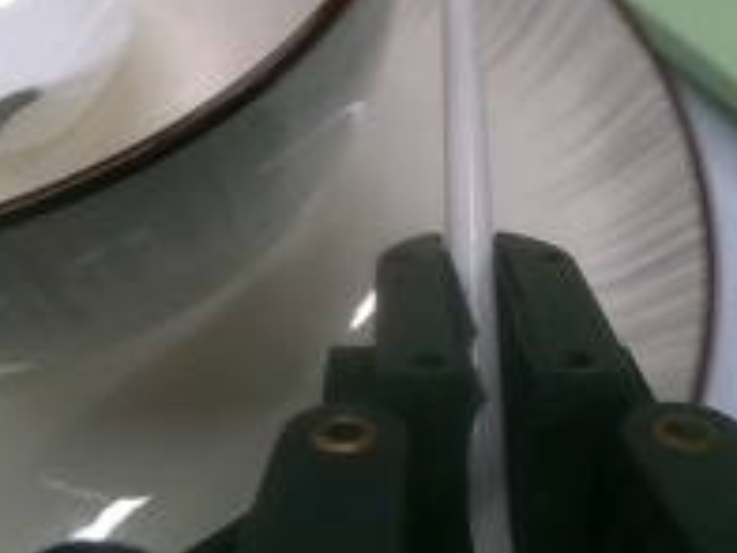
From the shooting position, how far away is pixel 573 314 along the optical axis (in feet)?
0.28

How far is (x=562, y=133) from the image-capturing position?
148 mm

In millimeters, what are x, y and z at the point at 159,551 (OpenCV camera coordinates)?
(-31, 41, 125)

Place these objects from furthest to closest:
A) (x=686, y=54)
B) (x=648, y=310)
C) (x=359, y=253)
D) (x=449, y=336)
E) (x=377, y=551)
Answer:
(x=686, y=54) → (x=359, y=253) → (x=648, y=310) → (x=449, y=336) → (x=377, y=551)

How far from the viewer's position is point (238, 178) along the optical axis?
84 millimetres

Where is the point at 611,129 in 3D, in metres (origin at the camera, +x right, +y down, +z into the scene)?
(0.042, -0.025, 0.140)

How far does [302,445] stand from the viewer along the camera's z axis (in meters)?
0.07

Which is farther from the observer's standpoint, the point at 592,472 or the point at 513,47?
the point at 513,47

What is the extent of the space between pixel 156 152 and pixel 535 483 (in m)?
0.05

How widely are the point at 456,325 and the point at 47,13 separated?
0.352 ft

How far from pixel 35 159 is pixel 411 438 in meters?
0.10

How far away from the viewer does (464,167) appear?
119mm

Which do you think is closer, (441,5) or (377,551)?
(377,551)

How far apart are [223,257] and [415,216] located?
0.06 m

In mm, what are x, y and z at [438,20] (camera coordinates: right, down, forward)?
(14, -52, 165)

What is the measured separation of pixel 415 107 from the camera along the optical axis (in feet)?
0.53

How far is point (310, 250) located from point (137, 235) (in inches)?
2.74

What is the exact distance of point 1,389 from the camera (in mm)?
135

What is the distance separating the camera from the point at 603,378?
0.07 m

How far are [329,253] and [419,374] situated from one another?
7.4 centimetres

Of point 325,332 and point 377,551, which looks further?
point 325,332

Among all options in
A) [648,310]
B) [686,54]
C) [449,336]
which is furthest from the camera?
[686,54]

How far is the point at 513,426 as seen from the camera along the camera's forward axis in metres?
0.08
